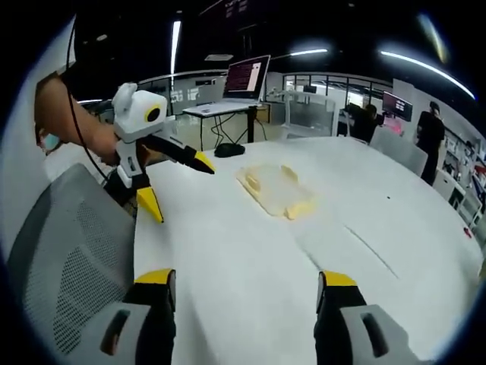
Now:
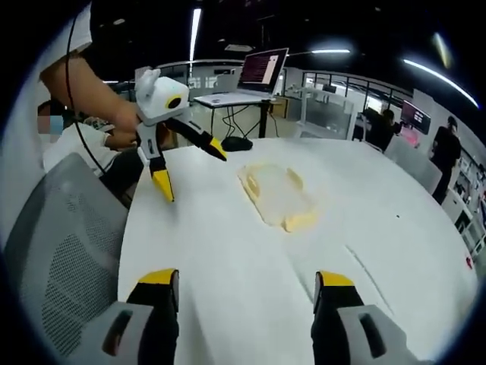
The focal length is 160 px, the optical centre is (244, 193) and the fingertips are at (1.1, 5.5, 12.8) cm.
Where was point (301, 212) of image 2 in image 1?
[301, 202]
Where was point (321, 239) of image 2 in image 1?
[322, 222]
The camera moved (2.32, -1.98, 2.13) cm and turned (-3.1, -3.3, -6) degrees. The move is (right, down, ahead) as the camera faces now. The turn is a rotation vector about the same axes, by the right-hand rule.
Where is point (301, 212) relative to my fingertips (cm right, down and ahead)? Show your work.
Match in image 1: (301, 202)
Lens distortion: small
Without the rotation = (301, 202) rotated by (3.1, 3.3, 6) degrees = (311, 200)
Parallax in y = 200 − 212 = -12 px
Pixels from centre = 200 − 193 = 7 px
Depth = (focal length × move down − pixels from centre × move ahead) ÷ parallax = (160 × (-1.98) − 7 × 2.13) ÷ (-12) = (-316.8 − 14.91) ÷ (-12) = -331.71 ÷ (-12) = 27.6 cm
Right of the camera ≈ 10.5 cm
Down from the camera ≈ 3.5 cm
Offset = (right, down, depth) − fingertips = (10.5, 3.5, 27.6) − (1.1, 5.5, 12.8) = (9.4, -2.0, 14.8) cm
Between the fingers? no
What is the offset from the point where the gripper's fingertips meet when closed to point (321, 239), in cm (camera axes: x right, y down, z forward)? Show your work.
Match in image 1: (322, 222)
Lens distortion: significant, but it mostly cancels in the depth
Without the rotation = (322, 222) rotated by (3.1, 3.3, 6) degrees = (330, 222)
Parallax in y = 222 − 239 = -17 px
Pixels from centre = 222 − 193 = 29 px
Depth = (focal length × move down − pixels from centre × move ahead) ÷ parallax = (160 × (-1.98) − 29 × 2.13) ÷ (-17) = (-316.8 − 61.77) ÷ (-17) = -378.57 ÷ (-17) = 22.3 cm
Right of the camera ≈ 12.1 cm
Down from the camera ≈ 7.1 cm
Offset = (right, down, depth) − fingertips = (12.1, 7.1, 22.3) − (1.1, 5.5, 12.8) = (11.0, 1.6, 9.5) cm
Between the fingers? no
